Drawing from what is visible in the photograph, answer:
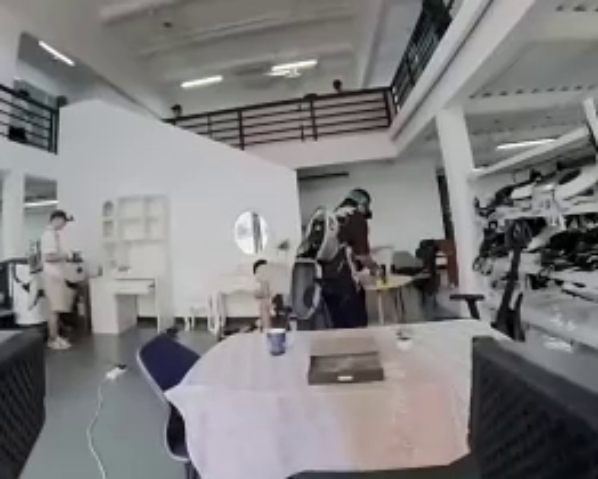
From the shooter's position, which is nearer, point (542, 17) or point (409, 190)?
point (542, 17)

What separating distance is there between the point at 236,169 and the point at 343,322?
9.295ft

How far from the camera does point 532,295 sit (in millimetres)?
3321

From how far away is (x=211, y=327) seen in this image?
443.7cm

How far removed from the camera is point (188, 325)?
15.284 feet

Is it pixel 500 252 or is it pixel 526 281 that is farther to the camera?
pixel 526 281

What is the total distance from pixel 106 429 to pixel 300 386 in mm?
1744

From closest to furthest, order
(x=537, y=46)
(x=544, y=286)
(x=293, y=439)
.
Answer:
(x=293, y=439) < (x=537, y=46) < (x=544, y=286)

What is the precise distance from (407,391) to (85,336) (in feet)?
14.703

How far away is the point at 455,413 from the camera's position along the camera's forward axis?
3.194 feet

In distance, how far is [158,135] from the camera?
183.50 inches

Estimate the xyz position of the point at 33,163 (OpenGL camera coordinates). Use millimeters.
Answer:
(-4148, 1069, -4380)

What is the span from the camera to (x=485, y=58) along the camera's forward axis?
236.0cm

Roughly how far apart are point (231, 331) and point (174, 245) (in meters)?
1.513

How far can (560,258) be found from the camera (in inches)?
87.60

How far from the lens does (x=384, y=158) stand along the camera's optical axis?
604.0 cm

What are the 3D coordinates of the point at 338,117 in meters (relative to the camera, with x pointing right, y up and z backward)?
(0.795, 2.278, -6.289)

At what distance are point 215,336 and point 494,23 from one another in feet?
13.704

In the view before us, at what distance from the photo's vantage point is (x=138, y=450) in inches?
71.17

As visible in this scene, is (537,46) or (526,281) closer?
(537,46)

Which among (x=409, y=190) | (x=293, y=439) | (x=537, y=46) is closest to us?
(x=293, y=439)

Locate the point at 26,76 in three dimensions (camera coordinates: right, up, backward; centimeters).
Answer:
(-557.4, 319.0, -524.5)

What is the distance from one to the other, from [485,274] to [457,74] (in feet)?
6.440
